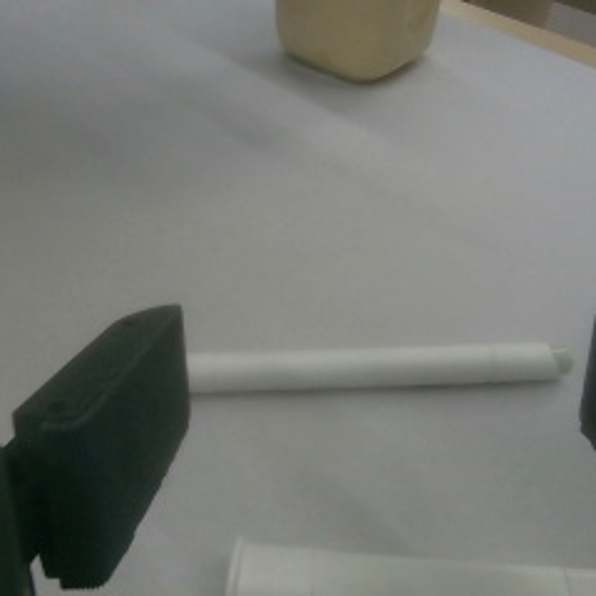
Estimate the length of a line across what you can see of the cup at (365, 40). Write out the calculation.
True size ~ 9.4 cm
Edges: (281, 40), (430, 40)
Size in pixels = 430 - 281 = 149 px
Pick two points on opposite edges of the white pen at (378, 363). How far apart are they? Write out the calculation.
True size ~ 1.3 cm
Edges: (378, 347), (379, 387)
Size in pixels = sqrt((379 - 378)**2 + (387 - 347)**2) = 40 px
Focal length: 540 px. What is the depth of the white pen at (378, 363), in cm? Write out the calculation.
Depth = focal length * true size / size in pixels = 540 * 1.3 / 40 = 17.6 cm
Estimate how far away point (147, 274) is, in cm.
21.0
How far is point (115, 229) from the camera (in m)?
0.23
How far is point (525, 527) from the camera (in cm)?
15.2
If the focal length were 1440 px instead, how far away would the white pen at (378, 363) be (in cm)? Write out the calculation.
Depth = focal length * true size / size in pixels = 1440 * 1.3 / 40 = 46.8 cm
